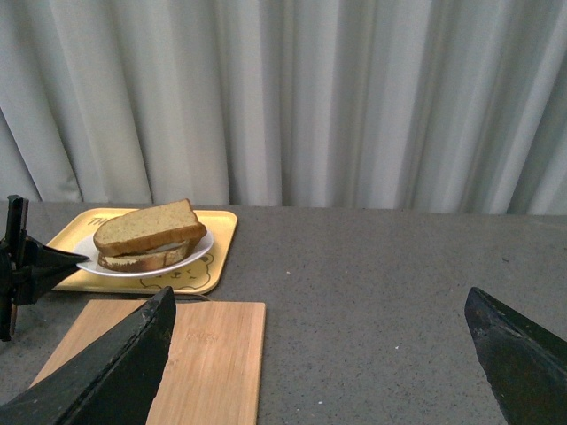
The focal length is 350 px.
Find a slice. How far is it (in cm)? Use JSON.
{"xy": [140, 230], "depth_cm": 50.0}
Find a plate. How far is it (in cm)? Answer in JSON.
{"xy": [85, 247], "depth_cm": 55.0}
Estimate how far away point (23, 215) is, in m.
0.402
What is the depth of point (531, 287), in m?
0.515
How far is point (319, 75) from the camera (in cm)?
61.7
